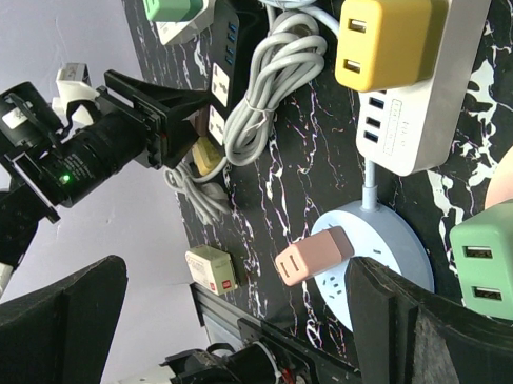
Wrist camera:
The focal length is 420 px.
Which way along the image's horizontal axis does the yellow adapter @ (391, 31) need to go to meet the yellow plug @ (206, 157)? Reply with left or right.
Left
The yellow adapter doesn't move, so does the yellow plug have to travel farther from the camera or closer to the camera to get to it?
Closer
